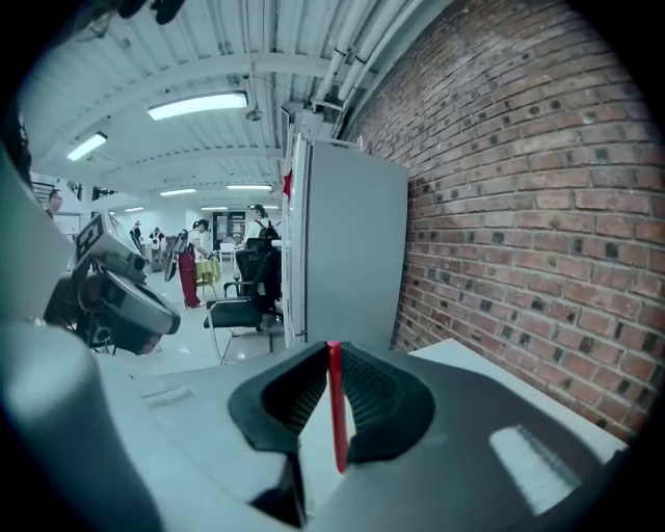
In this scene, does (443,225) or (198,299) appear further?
(198,299)

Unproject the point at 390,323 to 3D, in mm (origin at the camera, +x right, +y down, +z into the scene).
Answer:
(320, 324, 783)

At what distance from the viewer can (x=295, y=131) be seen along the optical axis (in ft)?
5.764

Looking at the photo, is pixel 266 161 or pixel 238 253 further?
pixel 266 161

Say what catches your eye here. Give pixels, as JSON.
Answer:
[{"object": "thin red pen", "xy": [336, 406]}]

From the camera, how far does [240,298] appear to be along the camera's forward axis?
3.833 ft

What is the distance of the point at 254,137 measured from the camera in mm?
2100

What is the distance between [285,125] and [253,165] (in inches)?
68.86

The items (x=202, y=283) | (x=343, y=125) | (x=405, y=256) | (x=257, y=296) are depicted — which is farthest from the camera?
(x=202, y=283)

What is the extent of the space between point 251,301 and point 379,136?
5.659 ft

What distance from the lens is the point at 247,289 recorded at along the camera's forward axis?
4.980 ft

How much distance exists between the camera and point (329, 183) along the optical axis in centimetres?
58.6

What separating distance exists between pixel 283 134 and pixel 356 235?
88.99 inches

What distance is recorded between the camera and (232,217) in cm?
335.3

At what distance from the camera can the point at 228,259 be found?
3.627 metres

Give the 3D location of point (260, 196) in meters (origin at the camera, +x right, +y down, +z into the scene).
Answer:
(-1.658, -1.572, 3.319)

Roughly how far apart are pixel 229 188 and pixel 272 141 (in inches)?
68.18

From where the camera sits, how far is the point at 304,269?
617mm
